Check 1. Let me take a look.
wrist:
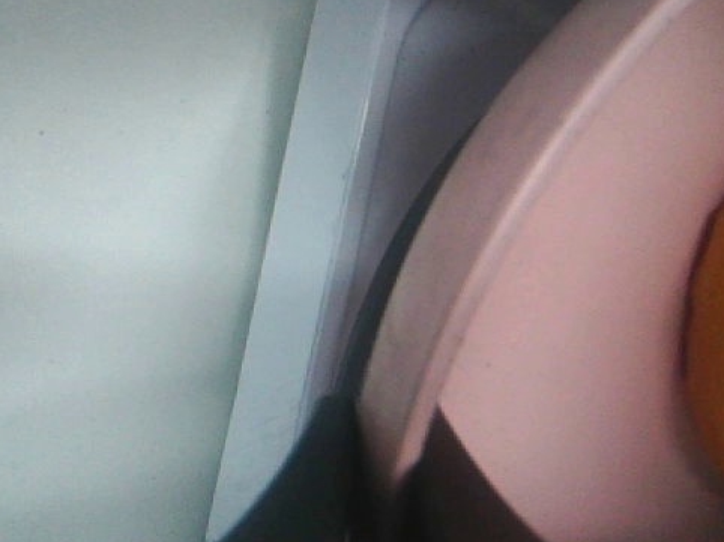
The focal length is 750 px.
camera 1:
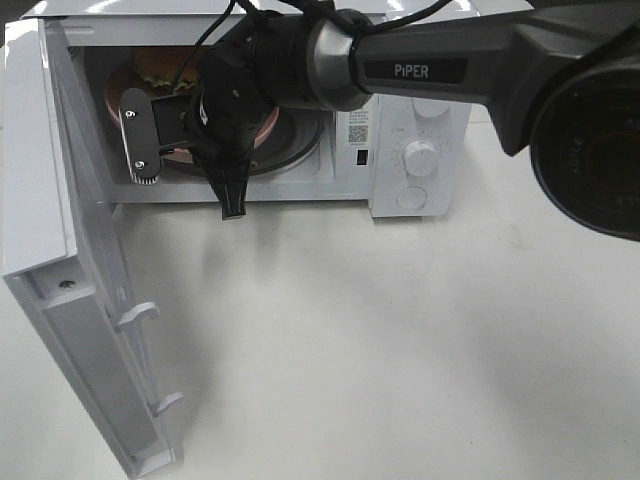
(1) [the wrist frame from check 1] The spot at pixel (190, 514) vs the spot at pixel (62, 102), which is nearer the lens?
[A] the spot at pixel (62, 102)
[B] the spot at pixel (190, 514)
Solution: [A]
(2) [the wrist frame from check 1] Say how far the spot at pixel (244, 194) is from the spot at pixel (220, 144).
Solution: 1.5 cm
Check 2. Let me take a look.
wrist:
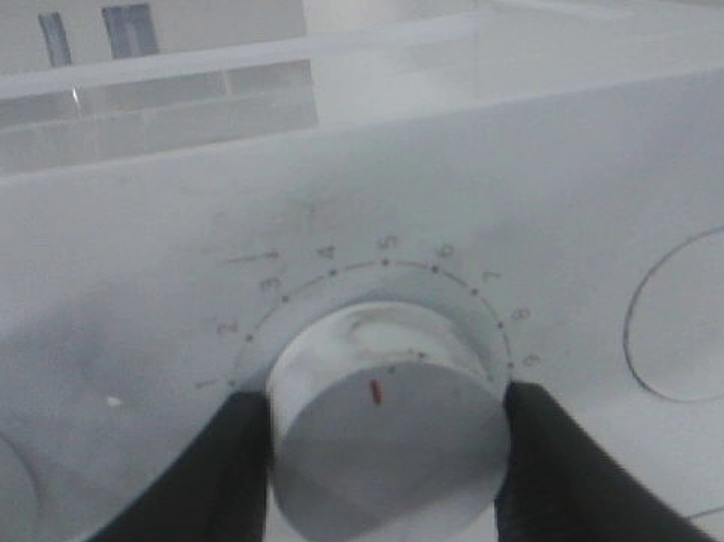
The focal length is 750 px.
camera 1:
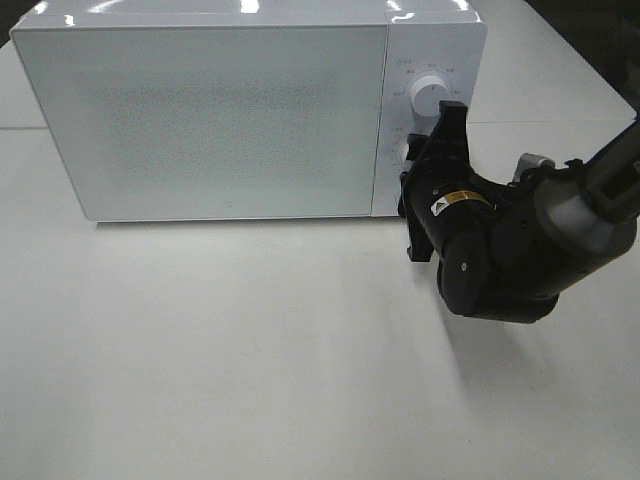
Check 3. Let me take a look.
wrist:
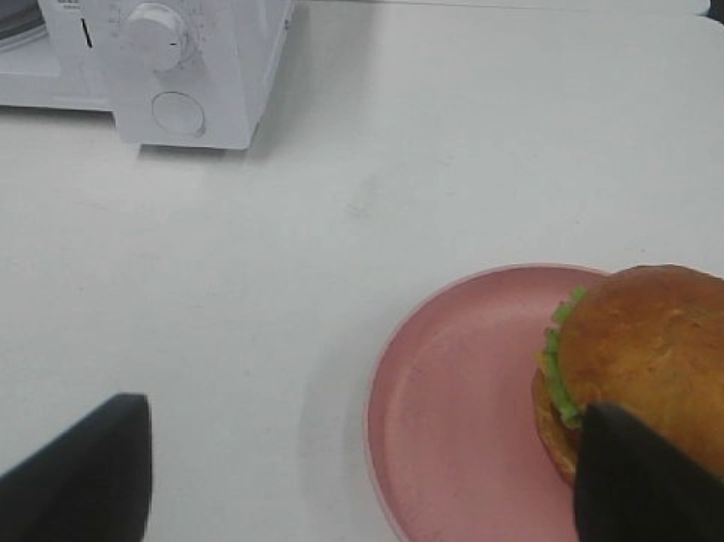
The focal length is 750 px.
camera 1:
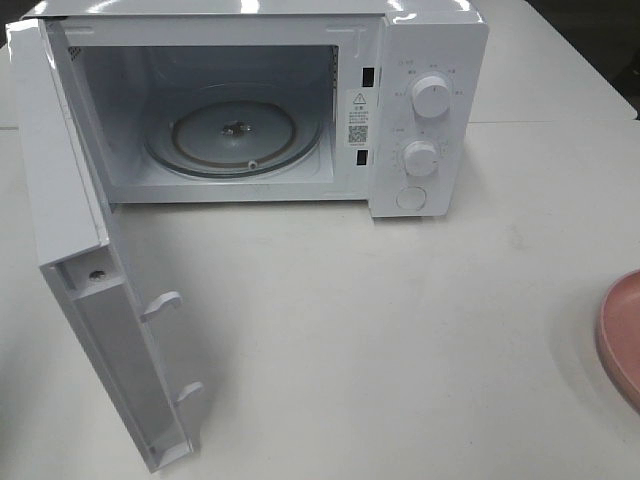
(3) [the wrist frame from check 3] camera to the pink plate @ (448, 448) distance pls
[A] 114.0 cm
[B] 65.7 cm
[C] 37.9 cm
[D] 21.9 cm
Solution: [C]
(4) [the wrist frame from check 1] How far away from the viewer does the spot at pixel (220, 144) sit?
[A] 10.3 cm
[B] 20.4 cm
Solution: [B]
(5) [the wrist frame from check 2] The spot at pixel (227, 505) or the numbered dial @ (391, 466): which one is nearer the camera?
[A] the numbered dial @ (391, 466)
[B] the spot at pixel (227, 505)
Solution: [B]
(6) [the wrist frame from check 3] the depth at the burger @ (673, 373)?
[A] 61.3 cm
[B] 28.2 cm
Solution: [B]
